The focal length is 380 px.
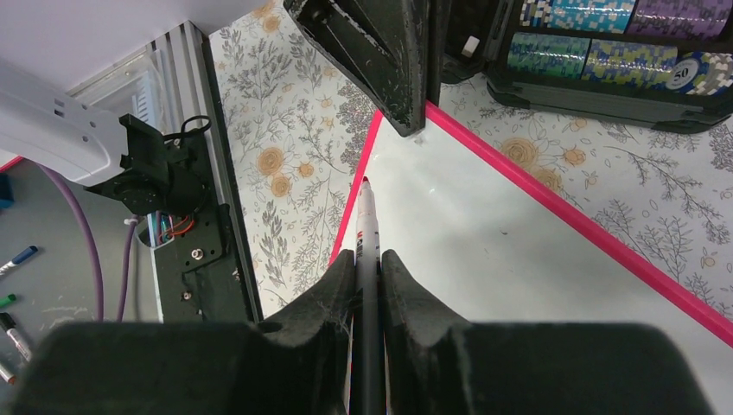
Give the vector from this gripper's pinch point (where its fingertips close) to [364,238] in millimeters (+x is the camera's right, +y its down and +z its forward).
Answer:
(-2, -8, 4)

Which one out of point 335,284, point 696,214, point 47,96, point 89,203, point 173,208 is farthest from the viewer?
point 89,203

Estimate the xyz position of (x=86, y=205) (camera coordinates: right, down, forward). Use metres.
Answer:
(-0.441, -0.010, 0.576)

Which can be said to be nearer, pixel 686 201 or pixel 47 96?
pixel 47 96

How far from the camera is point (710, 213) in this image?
336 millimetres

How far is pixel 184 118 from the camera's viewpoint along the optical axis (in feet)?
1.828

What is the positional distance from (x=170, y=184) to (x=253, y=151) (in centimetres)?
11.5

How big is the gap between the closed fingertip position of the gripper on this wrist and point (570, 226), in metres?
0.090

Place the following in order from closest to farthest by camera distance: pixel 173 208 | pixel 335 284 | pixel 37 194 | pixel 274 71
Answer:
pixel 335 284 → pixel 173 208 → pixel 274 71 → pixel 37 194

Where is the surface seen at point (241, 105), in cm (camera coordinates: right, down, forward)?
(-18.3, -15.3, 53.3)

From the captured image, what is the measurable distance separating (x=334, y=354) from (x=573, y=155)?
38.8cm

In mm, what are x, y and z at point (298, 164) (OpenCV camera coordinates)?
(-91, -60, 479)

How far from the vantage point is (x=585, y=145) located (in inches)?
15.00

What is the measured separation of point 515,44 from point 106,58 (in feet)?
2.161

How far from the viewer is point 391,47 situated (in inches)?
6.76

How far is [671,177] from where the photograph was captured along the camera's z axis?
0.351m

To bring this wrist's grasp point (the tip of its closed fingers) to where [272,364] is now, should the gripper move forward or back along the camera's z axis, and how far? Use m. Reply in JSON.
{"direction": "back", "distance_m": 0.108}

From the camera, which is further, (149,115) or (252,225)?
(149,115)

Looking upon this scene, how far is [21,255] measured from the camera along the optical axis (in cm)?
58.0

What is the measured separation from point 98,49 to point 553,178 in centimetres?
72.1

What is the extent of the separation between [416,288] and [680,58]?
38.5cm

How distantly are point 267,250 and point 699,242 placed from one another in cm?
44.4

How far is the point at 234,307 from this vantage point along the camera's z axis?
456 millimetres

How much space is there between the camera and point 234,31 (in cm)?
57.4

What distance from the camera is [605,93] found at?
337mm

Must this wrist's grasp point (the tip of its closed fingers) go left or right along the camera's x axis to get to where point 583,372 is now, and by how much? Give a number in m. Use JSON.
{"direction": "right", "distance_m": 0.019}
